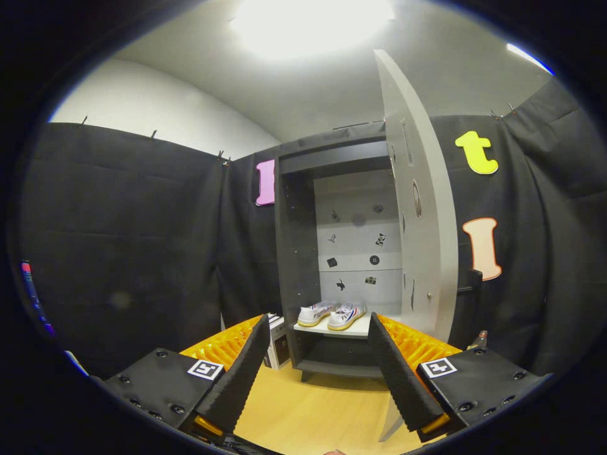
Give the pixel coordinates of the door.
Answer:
(418, 208)

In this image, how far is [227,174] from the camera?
1198mm

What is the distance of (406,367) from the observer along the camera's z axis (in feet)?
0.218

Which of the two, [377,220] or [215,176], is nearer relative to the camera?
[377,220]

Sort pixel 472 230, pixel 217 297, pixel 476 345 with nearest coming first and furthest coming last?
pixel 476 345 < pixel 472 230 < pixel 217 297

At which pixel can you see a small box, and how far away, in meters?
(275, 341), 0.641 meters

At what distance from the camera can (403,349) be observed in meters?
0.086

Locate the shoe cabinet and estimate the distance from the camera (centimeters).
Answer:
(299, 252), 65.7 centimeters

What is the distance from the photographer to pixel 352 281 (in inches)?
28.51

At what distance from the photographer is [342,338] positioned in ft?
2.282

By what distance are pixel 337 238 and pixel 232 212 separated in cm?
63.6

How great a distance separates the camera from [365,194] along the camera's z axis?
75.1 centimetres

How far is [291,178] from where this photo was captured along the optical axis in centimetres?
69.8

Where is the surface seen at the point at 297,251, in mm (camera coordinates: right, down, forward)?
(-20, 85, 648)

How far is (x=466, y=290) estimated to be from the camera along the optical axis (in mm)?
607

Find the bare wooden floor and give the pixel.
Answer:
(317,404)

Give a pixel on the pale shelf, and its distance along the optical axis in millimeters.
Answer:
(353, 331), 481 millimeters

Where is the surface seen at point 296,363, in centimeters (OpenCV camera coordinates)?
(-3.4, 49.7, 53.2)

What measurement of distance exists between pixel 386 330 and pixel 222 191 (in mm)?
1246

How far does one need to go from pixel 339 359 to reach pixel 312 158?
773mm

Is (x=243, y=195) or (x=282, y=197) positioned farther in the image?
(x=243, y=195)

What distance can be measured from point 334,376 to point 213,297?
787 millimetres
